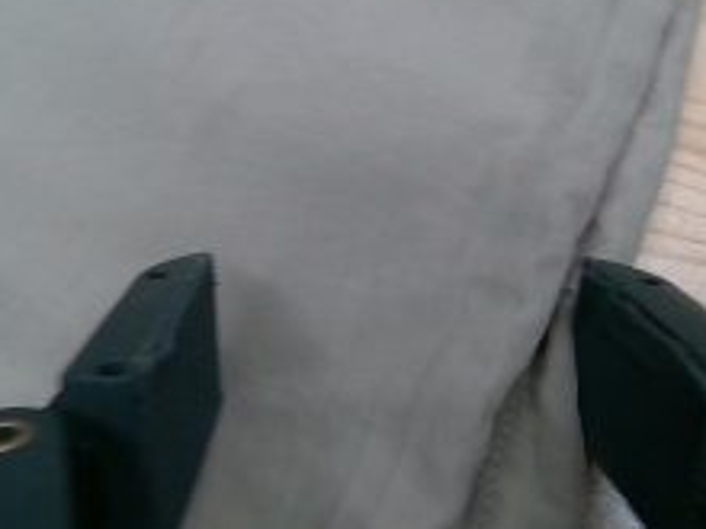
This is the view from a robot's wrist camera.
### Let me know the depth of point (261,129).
Roughly 11.7 cm

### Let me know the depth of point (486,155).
Roughly 11.2 cm

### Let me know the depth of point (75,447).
Roughly 6.7 cm

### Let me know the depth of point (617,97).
Roughly 13.3 cm

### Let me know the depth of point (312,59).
Roughly 12.6 cm

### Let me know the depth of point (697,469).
Roughly 6.8 cm

